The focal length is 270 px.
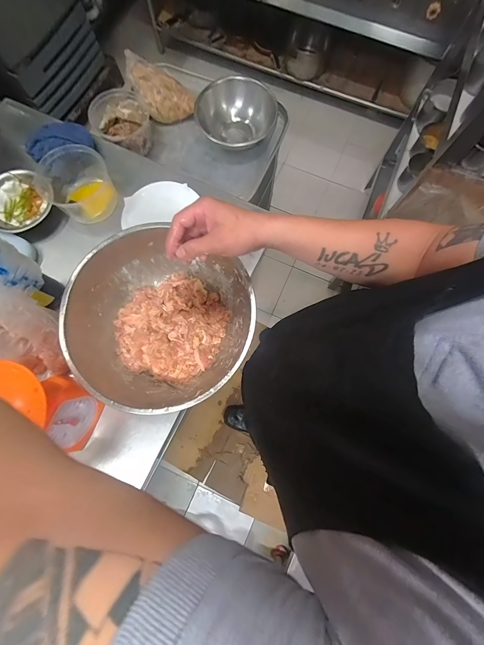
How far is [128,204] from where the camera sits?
0.623 m

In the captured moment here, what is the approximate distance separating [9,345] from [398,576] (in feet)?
2.140

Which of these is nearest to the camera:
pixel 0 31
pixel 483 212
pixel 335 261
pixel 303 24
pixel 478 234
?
pixel 478 234

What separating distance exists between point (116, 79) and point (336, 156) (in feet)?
4.470

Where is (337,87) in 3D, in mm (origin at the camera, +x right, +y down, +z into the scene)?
(550, -1351, 1569)

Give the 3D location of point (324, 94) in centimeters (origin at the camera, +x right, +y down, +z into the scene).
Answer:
(49.7, -137.4, 164.7)

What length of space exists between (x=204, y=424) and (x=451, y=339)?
128.3 cm

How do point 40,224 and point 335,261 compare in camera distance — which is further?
point 40,224

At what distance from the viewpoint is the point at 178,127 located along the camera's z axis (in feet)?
2.524

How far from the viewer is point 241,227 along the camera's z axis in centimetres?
33.8

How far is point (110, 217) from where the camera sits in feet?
2.140

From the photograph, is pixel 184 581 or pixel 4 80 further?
pixel 4 80

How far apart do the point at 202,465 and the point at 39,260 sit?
3.578ft

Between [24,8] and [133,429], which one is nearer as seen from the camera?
[133,429]

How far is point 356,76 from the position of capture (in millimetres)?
1695

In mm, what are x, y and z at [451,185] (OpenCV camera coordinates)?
(511, -336, 669)

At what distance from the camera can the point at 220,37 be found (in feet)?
5.190

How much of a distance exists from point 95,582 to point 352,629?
0.366 ft

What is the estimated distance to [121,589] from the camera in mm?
123

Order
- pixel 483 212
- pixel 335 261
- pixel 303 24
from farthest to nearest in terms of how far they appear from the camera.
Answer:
pixel 303 24 > pixel 483 212 > pixel 335 261

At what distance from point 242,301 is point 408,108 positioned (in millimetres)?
1822

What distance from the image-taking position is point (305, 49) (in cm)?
155.8

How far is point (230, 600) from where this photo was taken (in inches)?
4.80
